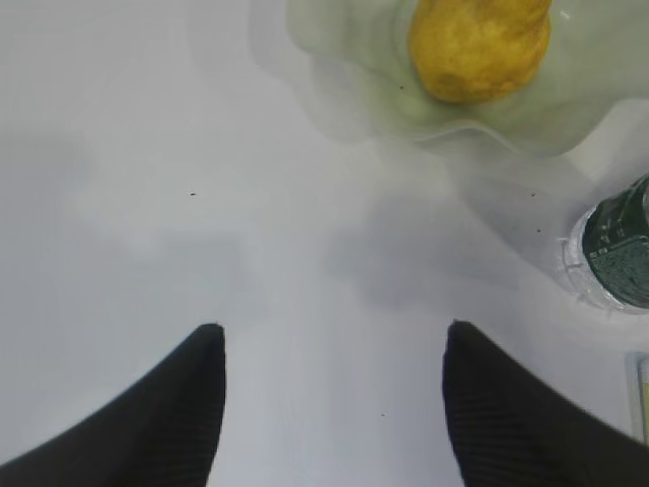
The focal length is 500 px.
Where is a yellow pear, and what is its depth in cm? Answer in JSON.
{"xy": [476, 46], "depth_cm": 25.4}
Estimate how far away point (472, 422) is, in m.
0.101
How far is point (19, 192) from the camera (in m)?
0.293
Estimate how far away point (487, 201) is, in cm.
28.8
